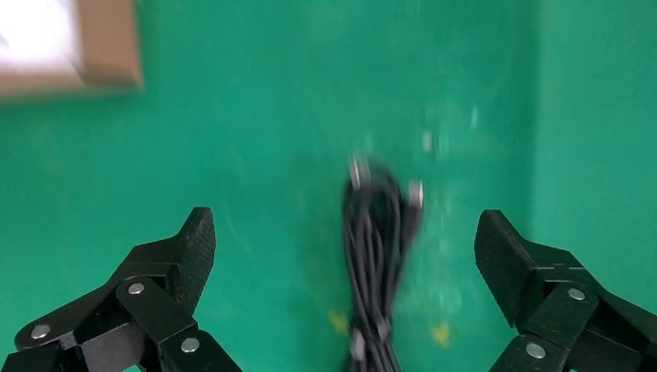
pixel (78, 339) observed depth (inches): 4
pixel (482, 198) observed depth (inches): 9
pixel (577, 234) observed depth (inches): 8
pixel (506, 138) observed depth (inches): 8
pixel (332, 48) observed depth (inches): 9
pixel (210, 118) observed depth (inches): 10
